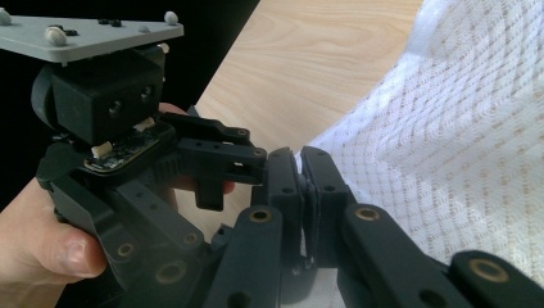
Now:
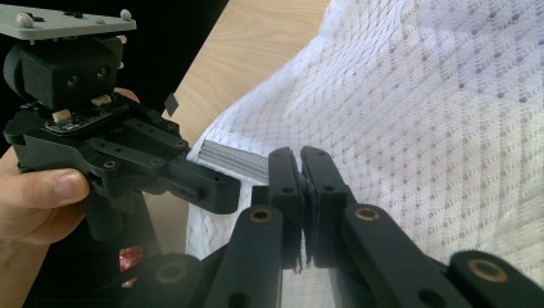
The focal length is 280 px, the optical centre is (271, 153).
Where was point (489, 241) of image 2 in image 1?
out of view
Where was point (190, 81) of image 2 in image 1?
[214, 93]
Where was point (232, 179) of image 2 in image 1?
hidden
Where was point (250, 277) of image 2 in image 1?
on the gripper
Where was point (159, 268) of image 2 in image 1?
on the gripper
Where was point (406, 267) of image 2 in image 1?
on the gripper
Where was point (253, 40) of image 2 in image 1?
[291, 49]
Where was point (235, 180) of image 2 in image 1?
hidden
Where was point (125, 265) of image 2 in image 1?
hidden
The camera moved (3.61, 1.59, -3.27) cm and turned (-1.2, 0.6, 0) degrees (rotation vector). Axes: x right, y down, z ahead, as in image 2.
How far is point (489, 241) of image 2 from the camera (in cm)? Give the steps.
Match in image 1: out of view, so can't triangulate
Depth by eye ~ 10.5 cm
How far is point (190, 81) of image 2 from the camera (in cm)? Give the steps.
Match in image 1: (214, 93)
Lens distortion: small
With the camera's turn undone = (214, 93) rotated by (1.2, -0.6, 0) degrees = (211, 87)
Parallax in x = 211 - 190 = 21 px
Pixels from centre = 211 - 271 = -60 px
Depth = (focal length * move right - pixels from centre * move ahead) / parallax = (280 * 3.61 - (-60) * (-3.27)) / 21 = (1010.8 - 196.2) / 21 = 814.6 / 21 = 38.8 cm
